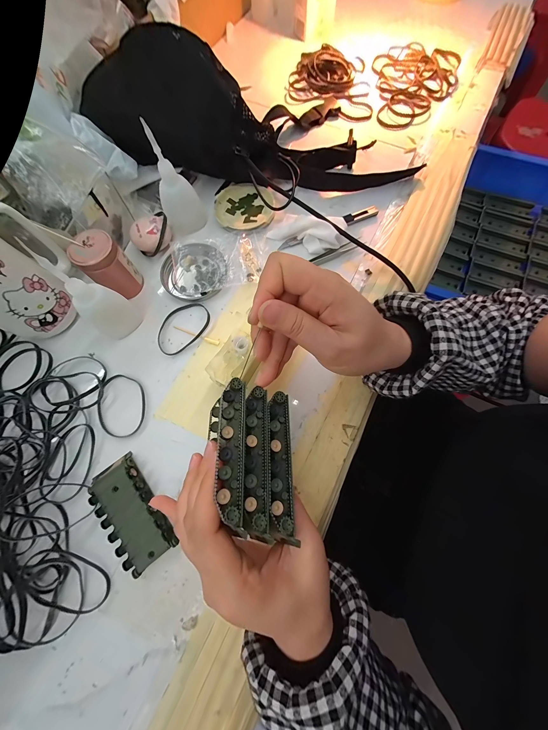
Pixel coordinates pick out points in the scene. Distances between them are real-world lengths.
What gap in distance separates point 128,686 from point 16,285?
354 millimetres

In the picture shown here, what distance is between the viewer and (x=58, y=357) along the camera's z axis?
0.285m

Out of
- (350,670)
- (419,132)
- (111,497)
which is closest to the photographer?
(350,670)

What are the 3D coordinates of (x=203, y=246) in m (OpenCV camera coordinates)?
(-0.088, -0.148, 0.314)

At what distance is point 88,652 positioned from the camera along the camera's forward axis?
0.688 ft

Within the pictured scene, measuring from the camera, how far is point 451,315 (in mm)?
245

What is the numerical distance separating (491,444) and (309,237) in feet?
1.282

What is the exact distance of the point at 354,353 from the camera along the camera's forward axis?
170mm

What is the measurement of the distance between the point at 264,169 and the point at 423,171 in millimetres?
218

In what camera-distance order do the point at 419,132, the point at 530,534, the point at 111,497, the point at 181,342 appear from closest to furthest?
the point at 111,497
the point at 181,342
the point at 530,534
the point at 419,132

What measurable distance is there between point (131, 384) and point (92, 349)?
0.067 m

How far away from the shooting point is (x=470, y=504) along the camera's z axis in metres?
0.359

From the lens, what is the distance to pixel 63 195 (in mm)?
264

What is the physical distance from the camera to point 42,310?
0.257 m

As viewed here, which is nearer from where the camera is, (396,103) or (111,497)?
(111,497)

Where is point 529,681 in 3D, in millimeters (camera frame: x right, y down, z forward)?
(263, 325, 257)

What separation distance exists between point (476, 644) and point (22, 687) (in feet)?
1.446

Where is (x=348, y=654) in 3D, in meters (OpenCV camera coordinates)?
(0.047, 0.185, 0.160)

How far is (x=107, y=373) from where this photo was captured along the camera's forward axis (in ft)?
0.904

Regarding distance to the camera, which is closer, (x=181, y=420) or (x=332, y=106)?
(x=181, y=420)

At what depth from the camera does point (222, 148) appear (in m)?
0.302

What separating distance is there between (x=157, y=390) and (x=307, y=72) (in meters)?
0.539

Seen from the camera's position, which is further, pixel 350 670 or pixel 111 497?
pixel 111 497
